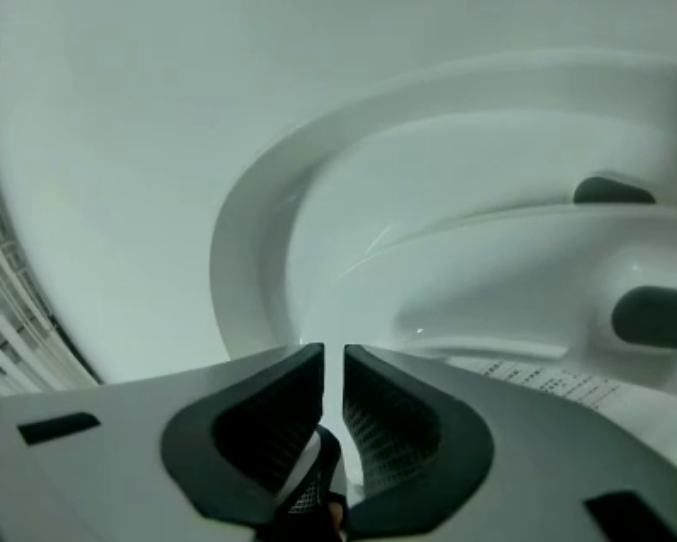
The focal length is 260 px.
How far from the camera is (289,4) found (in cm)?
9.9

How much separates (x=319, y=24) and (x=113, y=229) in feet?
1.102

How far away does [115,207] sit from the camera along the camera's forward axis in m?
0.245

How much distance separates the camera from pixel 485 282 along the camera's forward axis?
0.445 ft

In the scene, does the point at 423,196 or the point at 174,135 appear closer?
the point at 423,196

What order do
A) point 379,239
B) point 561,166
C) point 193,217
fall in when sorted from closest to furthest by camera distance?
point 561,166 < point 379,239 < point 193,217

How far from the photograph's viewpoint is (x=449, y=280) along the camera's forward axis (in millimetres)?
145

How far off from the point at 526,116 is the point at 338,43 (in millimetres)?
102

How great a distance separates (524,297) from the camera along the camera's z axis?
129 mm

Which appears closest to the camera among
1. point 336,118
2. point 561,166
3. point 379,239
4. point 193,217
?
point 561,166

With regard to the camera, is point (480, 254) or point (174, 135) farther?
point (174, 135)

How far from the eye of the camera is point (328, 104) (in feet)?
0.379

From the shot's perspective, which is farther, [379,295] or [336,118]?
[379,295]

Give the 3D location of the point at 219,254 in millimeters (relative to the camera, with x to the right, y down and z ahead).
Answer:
(-88, -10, 182)

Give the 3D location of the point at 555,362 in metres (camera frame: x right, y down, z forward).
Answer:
(0.137, 0.064, 0.137)

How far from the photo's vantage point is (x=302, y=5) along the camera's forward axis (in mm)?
98

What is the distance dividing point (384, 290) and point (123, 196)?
11.50 inches

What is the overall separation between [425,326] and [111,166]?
347 millimetres

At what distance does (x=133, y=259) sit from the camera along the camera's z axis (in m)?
0.277

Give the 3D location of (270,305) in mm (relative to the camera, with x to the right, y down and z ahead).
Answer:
(-59, 31, 223)

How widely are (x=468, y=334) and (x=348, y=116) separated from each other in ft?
0.484

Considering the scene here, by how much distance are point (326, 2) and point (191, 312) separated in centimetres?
31.6

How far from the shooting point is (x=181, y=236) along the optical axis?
0.223 m
